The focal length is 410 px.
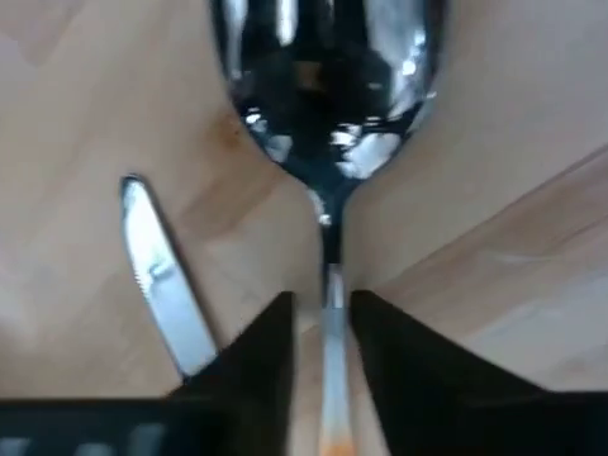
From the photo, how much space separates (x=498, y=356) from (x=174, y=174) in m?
0.09

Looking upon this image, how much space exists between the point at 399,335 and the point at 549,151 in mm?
46

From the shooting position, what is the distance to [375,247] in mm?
90

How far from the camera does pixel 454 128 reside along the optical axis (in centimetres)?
7.7

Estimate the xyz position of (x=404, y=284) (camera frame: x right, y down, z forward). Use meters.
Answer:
(0.023, 0.013, 0.094)

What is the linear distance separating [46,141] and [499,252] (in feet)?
0.34

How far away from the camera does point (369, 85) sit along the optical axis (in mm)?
73

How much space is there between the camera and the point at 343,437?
0.373 ft

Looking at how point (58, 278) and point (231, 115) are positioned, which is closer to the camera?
point (231, 115)

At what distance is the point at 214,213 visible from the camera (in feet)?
0.30

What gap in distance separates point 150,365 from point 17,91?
7.8cm

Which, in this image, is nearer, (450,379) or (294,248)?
(450,379)

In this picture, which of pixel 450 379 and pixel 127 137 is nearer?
pixel 450 379

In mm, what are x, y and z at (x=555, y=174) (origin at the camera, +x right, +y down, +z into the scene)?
(49, -11, 82)

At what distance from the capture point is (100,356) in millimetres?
117

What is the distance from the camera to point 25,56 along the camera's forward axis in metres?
0.08

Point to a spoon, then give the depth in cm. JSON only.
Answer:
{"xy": [328, 94], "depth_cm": 7.4}

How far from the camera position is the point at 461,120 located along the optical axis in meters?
0.08

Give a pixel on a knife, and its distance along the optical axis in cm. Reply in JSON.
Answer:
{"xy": [165, 298], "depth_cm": 10.4}
